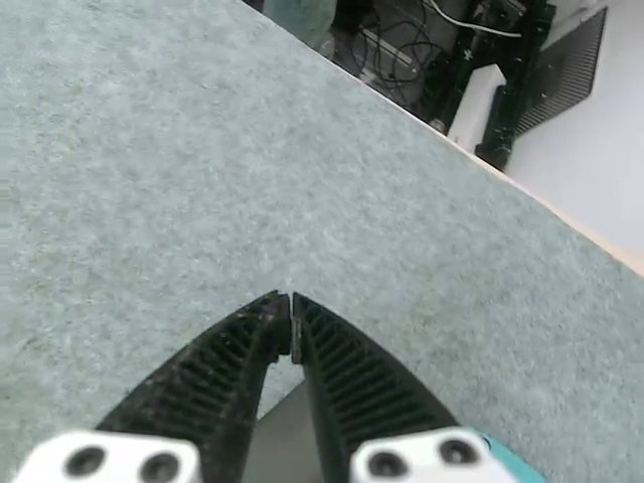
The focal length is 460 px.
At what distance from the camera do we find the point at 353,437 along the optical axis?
8.4 cm

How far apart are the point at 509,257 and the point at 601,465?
16.9 cm

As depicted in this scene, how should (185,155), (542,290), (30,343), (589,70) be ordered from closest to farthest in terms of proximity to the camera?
1. (30,343)
2. (185,155)
3. (542,290)
4. (589,70)

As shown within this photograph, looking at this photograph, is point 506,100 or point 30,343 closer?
point 30,343

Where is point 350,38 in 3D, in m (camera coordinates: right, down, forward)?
(0.090, -0.524, 1.213)

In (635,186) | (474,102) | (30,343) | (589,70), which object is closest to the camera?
(30,343)

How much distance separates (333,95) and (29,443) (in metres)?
0.29

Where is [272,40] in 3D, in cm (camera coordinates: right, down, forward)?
(-3.3, -14.4, 33.7)

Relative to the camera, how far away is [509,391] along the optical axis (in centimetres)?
33.1

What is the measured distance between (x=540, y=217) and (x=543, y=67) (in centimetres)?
80.5

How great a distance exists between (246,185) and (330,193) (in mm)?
60

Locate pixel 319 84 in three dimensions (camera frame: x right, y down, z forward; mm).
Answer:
(2, -114, 341)

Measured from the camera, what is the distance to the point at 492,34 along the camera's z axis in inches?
47.66

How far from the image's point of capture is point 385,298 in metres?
0.32

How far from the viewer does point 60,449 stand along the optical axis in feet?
0.24

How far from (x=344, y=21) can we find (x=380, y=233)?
1.05 meters

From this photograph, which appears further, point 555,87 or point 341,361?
point 555,87

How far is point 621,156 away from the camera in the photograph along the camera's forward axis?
2.254 ft

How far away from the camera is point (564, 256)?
374 millimetres

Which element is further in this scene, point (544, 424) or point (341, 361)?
point (544, 424)

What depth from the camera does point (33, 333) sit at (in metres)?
0.25

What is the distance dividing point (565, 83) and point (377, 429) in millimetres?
1023

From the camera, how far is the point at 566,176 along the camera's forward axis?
0.76 metres
